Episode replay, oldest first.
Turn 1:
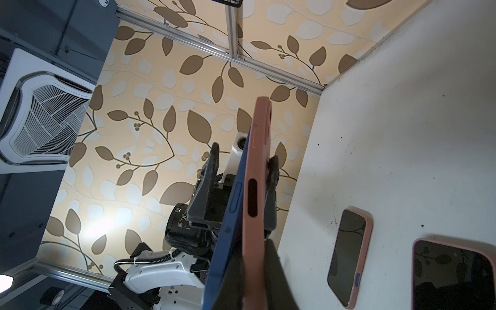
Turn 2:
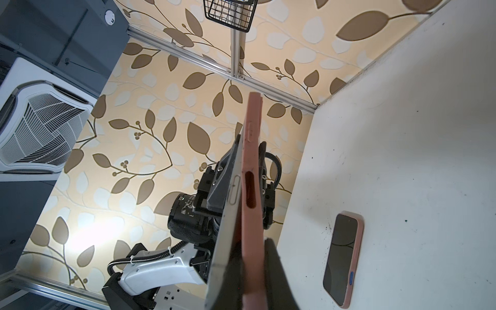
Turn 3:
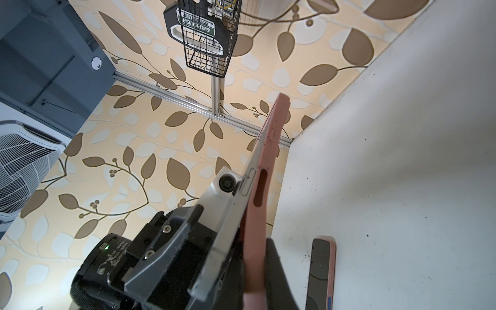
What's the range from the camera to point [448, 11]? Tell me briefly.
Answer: 10.7 inches.
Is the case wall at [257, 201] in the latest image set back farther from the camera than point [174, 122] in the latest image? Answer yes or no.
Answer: no
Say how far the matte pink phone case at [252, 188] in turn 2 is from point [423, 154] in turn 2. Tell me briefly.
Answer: Estimated: 12.3 inches.
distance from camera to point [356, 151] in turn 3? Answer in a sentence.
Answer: Point [356, 151] in turn 3 sits about 14.8 inches away.
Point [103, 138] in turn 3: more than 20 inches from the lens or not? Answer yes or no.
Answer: yes
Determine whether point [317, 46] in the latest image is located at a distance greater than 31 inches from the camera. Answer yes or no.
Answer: no
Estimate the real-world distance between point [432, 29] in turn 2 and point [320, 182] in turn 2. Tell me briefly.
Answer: Straight line: 15.5 inches.
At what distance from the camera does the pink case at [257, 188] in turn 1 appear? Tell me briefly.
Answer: 3.6 inches from the camera.
